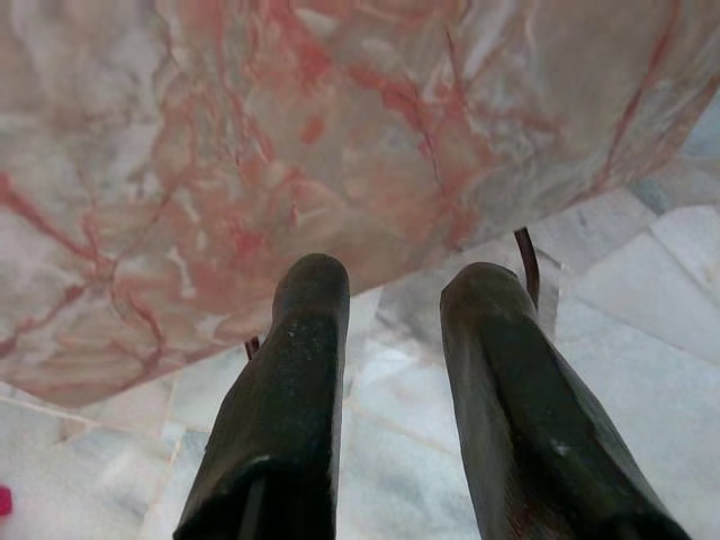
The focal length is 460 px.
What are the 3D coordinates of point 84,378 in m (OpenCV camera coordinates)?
(-0.302, 0.115, 0.496)

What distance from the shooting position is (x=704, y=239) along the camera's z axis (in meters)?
0.908

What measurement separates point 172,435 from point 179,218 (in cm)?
51.6

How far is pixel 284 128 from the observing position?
356mm

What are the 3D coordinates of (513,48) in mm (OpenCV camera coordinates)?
(131, -194, 391)

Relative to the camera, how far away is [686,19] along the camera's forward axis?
1.501ft

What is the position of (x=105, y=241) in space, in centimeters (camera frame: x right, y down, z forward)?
(-20.9, -2.6, 36.9)

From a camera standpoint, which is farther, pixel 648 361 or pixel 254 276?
pixel 648 361

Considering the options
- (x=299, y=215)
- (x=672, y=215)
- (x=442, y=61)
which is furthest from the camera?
(x=672, y=215)

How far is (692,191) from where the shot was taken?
96.7 centimetres

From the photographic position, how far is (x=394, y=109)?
15.26 inches

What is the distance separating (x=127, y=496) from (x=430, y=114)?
28.44 inches

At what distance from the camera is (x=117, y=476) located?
0.730 meters

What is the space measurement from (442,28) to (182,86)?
0.197m

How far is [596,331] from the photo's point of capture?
82.3 cm

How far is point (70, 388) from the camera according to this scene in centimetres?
50.0

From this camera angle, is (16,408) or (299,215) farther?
(16,408)

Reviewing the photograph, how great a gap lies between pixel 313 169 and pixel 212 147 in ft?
0.300

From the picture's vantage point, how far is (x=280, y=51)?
308 mm

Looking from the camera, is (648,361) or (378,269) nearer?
(378,269)

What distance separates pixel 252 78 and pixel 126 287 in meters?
0.229

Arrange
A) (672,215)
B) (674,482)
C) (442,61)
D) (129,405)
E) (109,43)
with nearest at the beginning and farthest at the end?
(109,43) < (442,61) < (674,482) < (129,405) < (672,215)

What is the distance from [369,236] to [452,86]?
7.20 inches
